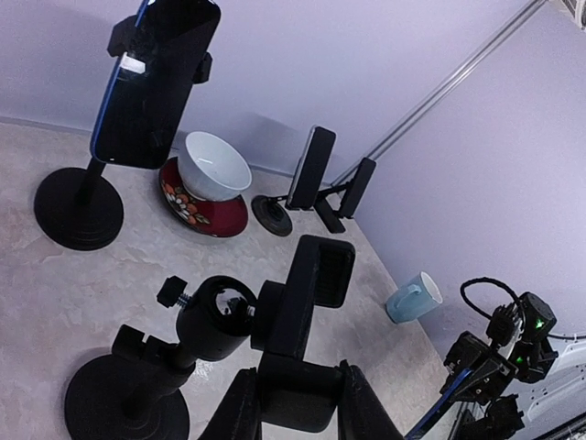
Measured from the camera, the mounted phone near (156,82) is 21 cm away.
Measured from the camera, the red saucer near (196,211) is 46 cm away.
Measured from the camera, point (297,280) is 12 cm away.
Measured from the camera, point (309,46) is 50 cm away.
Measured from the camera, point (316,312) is 51 cm away.
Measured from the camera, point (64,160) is 34 cm away.
